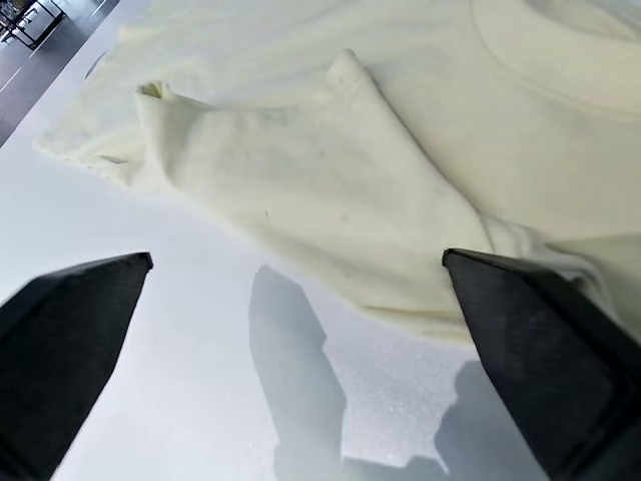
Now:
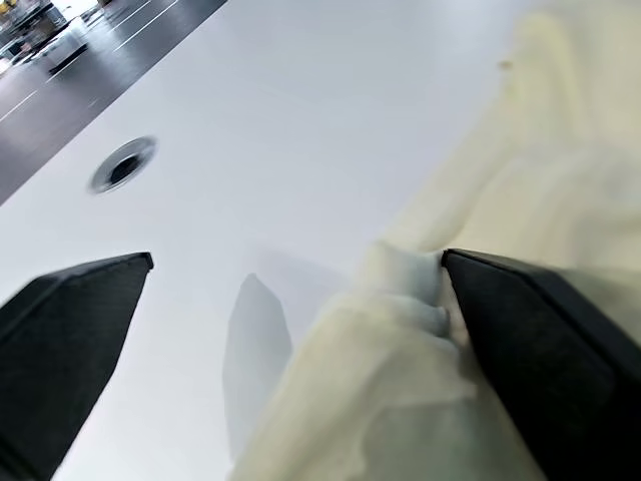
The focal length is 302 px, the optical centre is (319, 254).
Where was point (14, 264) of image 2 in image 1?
[54, 125]
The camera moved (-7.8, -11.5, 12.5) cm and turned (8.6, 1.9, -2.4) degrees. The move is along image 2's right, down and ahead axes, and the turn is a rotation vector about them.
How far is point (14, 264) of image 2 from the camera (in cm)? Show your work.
Match in image 1: (54, 125)
Lens distortion: small
With the camera's turn undone = (54, 125) rotated by (-8.6, -1.9, 2.4) degrees = (55, 162)
Parallax in y = 162 - 264 = -102 px
Pixels from centre = 162 - 254 = -92 px
Depth = (focal length · move down - pixels from centre · move ahead) / parallax = (302 · (-11.5) - (-92) · 12.5) / (-102) = (-3473 - (-1150)) / (-102) = -2323 / (-102) = 22.8 cm
